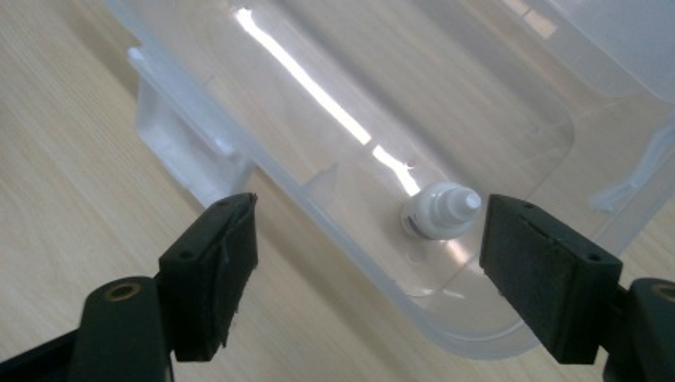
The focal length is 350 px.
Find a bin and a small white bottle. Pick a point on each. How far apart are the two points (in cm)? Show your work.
Bin: pixel (414, 102), depth ≈ 24.1 cm
Small white bottle: pixel (440, 210), depth ≈ 16.4 cm
Offset across the image ≈ 7.1 cm
Depth offset = 24.1 − 16.4 = 7.7 cm
Straight-line distance = √(offset across the image² + depth offset²) = √(7.1² + 7.7²) = 10.5 cm
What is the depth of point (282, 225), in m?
0.229
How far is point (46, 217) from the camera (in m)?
0.228
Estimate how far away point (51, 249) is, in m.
0.225
